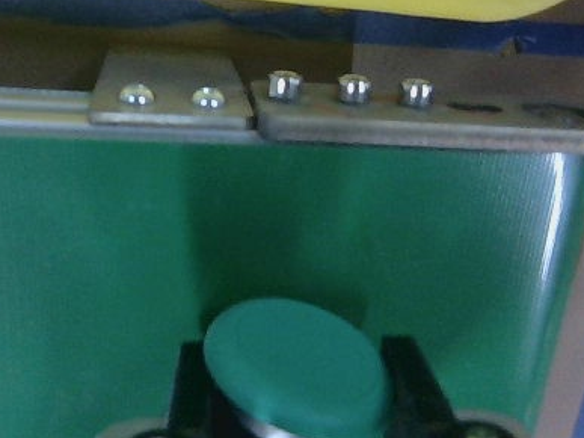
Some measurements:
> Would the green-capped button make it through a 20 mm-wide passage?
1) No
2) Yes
1
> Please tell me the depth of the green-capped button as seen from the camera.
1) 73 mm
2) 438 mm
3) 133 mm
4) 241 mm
3
